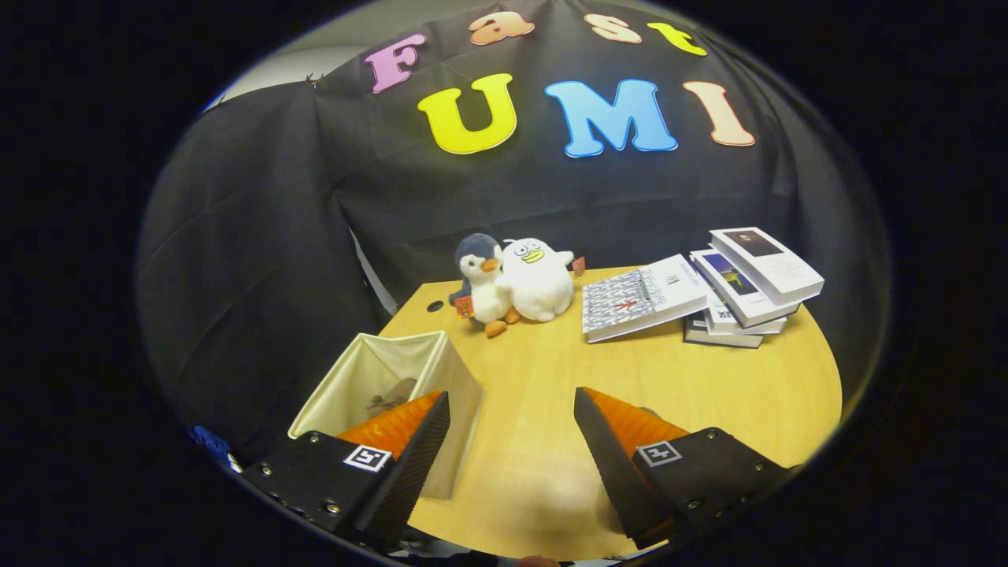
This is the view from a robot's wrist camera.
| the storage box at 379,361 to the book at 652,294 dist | 0.532m. |
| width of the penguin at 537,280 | 0.155m. |
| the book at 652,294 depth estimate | 0.441m. |
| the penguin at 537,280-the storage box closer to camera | The storage box. |
